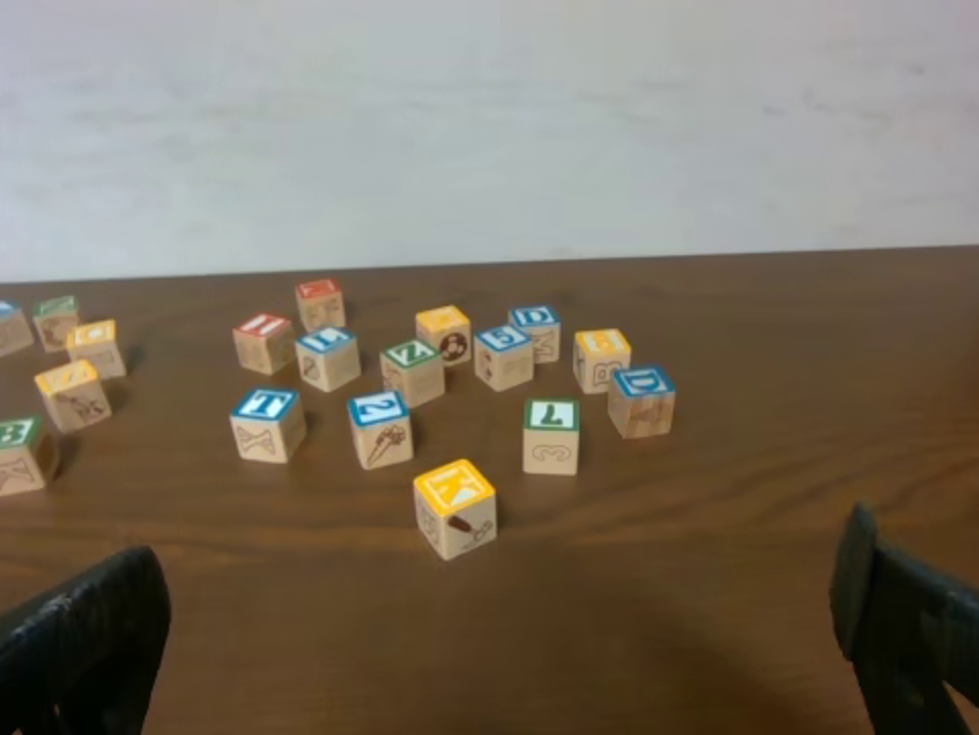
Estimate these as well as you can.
How far must the arm move sideways so the gripper is aligned with the umbrella-marked cube located at 643,395? Give it in millimeters.
84 mm to the right.
The block located at 451,488, relative to the gripper: left side or right side?
Left.
How far is it, along the gripper's heading, from the fingertips to the block located at 451,488? Give it in millimeters.
Approximately 186 mm.
Depth to the umbrella-marked cube located at 643,395, please. Give it in millimeters.
Approximately 377 mm.
